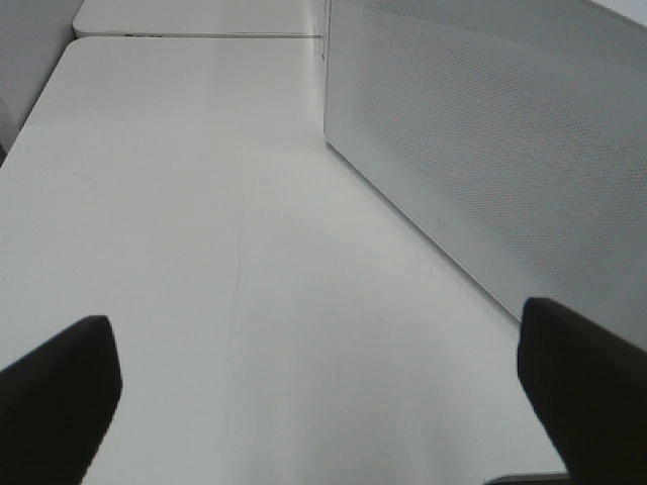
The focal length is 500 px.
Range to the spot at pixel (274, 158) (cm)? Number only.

53.1

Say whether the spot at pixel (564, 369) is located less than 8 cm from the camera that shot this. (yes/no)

No.

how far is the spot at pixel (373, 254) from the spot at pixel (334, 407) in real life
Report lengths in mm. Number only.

142

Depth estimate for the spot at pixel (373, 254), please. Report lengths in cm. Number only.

44.8

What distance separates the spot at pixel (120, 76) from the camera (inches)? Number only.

24.7

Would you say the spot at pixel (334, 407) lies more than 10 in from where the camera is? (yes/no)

Yes.

